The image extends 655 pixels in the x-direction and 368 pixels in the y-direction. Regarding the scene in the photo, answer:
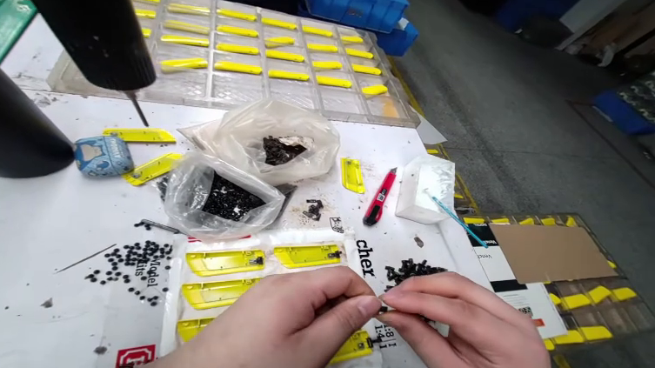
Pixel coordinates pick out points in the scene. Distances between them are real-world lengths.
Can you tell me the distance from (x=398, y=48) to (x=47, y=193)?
179.2cm

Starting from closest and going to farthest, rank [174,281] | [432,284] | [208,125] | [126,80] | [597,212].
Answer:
[126,80] < [432,284] < [174,281] < [208,125] < [597,212]

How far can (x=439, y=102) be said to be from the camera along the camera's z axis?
207.8 centimetres

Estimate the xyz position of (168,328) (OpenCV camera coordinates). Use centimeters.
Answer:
(-14.3, 17.2, 23.1)

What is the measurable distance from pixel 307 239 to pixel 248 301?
162 mm

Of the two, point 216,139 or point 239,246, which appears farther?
point 216,139

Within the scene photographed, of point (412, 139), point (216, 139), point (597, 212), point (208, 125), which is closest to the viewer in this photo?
point (216, 139)

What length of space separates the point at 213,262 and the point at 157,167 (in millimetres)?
164

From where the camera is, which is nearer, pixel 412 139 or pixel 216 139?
pixel 216 139

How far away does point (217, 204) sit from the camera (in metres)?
0.316

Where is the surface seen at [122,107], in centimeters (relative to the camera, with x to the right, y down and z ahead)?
(-27.3, -13.5, 37.1)

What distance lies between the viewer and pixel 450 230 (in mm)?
401

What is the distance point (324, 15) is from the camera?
127.7 centimetres

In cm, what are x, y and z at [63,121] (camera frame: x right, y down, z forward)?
(-31.3, -9.7, 32.8)

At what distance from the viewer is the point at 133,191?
0.985ft

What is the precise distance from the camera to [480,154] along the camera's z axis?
187.3cm

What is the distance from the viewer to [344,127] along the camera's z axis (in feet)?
1.543

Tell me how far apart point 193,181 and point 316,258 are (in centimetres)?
18.2

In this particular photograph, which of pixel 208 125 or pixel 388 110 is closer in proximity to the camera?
pixel 208 125

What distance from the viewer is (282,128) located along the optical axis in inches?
16.13

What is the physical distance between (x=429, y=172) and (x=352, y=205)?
0.153 metres

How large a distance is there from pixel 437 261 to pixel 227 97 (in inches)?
17.53

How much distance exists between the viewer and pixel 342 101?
525 millimetres
